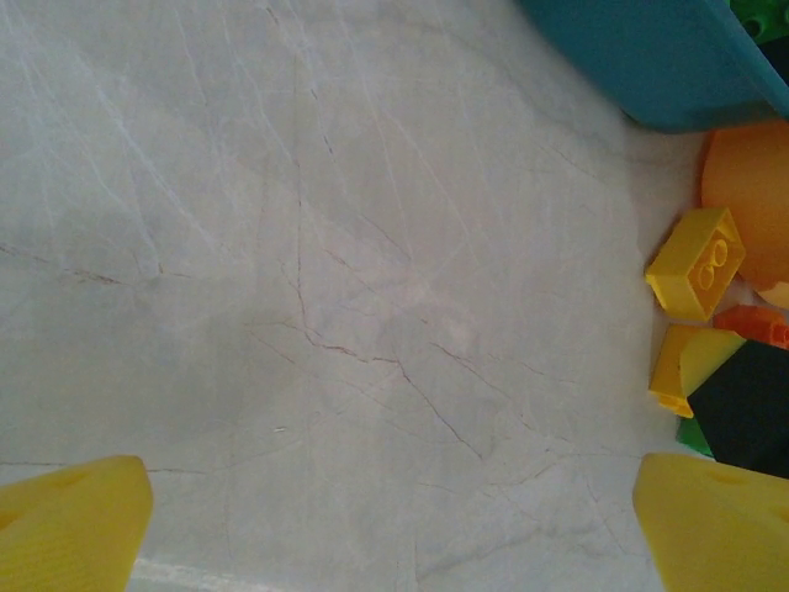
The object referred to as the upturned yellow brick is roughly 2.2 inches long.
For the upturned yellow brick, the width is 1.5 inches.
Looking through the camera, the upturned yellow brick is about 9.0 inches away.
